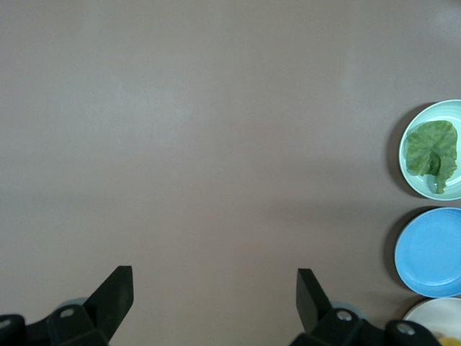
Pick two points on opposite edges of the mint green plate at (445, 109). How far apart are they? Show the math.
Real span ≈ 18.3 cm
Edge pixels: (430, 107), (430, 197)
Span in pixels = 197 - 107 = 90 px
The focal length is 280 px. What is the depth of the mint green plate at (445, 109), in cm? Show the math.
Depth = focal length × real span / span in pixels = 280 × 18.3 / 90 = 56.9 cm
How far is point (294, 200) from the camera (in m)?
0.587
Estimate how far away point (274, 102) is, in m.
0.561
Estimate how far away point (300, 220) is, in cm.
59.3
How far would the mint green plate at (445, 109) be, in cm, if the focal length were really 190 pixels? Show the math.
Depth = focal length × real span / span in pixels = 190 × 18.3 / 90 = 38.6 cm
